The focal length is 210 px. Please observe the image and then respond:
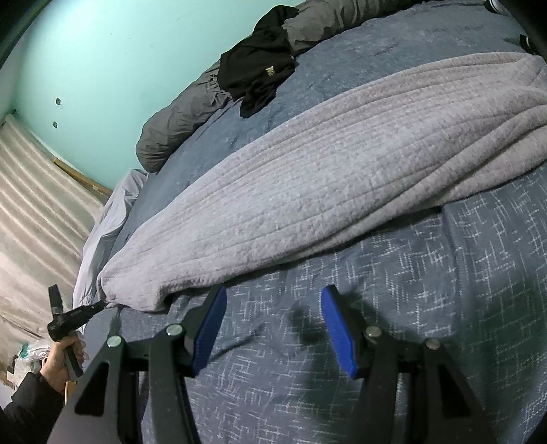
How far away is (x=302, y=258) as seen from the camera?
169 mm

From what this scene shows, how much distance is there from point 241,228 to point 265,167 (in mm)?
93

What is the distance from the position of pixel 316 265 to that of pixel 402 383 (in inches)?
4.17

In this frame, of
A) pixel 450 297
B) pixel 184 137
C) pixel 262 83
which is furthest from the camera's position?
pixel 184 137

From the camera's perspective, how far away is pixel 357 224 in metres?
0.131

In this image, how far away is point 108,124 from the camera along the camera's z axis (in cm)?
109.2

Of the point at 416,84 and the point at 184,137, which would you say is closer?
the point at 416,84

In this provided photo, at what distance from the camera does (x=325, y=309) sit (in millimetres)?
104

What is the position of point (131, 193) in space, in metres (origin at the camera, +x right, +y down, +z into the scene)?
(-0.937, -0.199, 1.176)

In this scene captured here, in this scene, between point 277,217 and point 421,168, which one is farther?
point 277,217

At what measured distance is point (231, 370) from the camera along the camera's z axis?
0.476ft

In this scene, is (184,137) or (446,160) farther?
(184,137)

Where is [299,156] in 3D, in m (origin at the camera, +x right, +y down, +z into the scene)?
(0.027, -0.069, 0.213)

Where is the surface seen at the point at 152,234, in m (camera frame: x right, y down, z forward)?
(-0.224, 0.020, 0.348)

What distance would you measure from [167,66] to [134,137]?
60.6cm

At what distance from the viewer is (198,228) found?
0.810 feet

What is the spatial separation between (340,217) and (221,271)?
11.5cm

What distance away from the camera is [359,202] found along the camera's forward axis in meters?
0.125

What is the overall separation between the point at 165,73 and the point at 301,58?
81.3 centimetres

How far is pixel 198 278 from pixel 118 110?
1.525 meters

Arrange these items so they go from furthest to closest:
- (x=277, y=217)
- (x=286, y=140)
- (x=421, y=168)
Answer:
(x=286, y=140) > (x=277, y=217) > (x=421, y=168)

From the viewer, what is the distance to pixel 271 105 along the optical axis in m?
0.419

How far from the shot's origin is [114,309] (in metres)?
0.427
